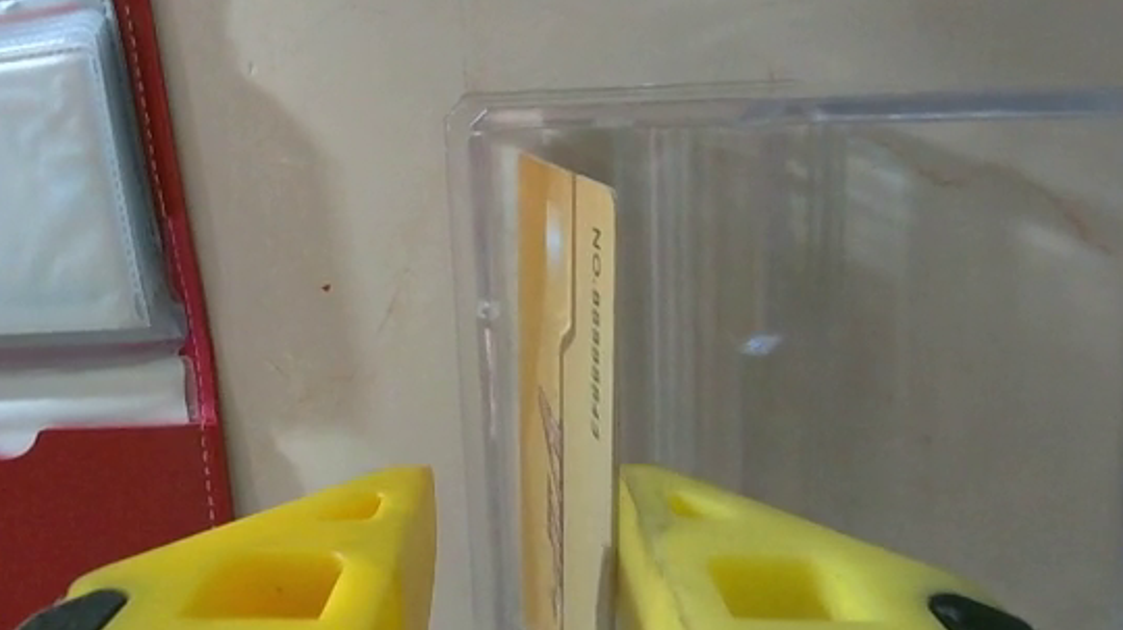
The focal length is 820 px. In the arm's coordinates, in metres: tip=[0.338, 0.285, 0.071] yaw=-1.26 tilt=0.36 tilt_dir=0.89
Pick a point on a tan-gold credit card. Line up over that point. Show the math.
Tan-gold credit card: at (585, 302)
Going straight down, the gripper lands at: (584, 354)
Gap right in the picture ≈ 0.006 m
Gap up in the picture ≈ 0.026 m
Picture right, in the arm's axes = (cos(yaw), sin(yaw)) = (cos(-1.26), sin(-1.26)) = (0.306, -0.952)
Picture up, in the arm's axes = (-sin(yaw), cos(yaw)) = (0.952, 0.306)
Move = gap right · picture right + gap up · picture up = 0.006 · (0.306, -0.952) + 0.026 · (0.952, 0.306) = (0.027, 0.002) m
Target = tip + move = (0.338, 0.285) + (0.027, 0.002) = (0.365, 0.287) m
Length of the move = √(0.027² + 0.002²) = 0.027 m
Lined up already (within 0.02 m)? 0.027 ≥ 0.02, so no
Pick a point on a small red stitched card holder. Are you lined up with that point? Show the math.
Small red stitched card holder: at (40, 431)
Going straight down, the gripper lands at: (584, 354)
Gap right in the picture ≈ -0.116 m
Gap up in the picture ≈ -0.026 m
Picture right, in the arm's axes = (cos(yaw), sin(yaw)) = (cos(-1.26), sin(-1.26)) = (0.306, -0.952)
Picture up, in the arm's axes = (-sin(yaw), cos(yaw)) = (0.952, 0.306)
Move = gap right · picture right + gap up · picture up = -0.116 · (0.306, -0.952) + (-0.026) · (0.952, 0.306) = (-0.060, 0.102) m
Target = tip + move = (0.338, 0.285) + (-0.060, 0.102) = (0.278, 0.387) m
Length of the move = √((-0.060)² + 0.102²) = 0.118 m
Lined up (within 0.02 m)? 0.118 ≥ 0.02, so no
